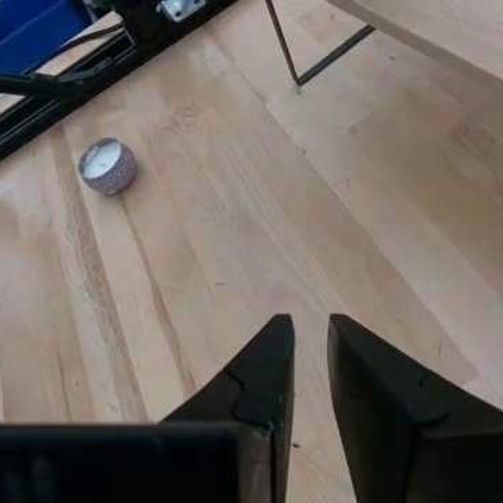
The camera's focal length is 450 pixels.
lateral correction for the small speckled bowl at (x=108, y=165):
Left.
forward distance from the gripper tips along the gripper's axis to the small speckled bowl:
39.6 cm.
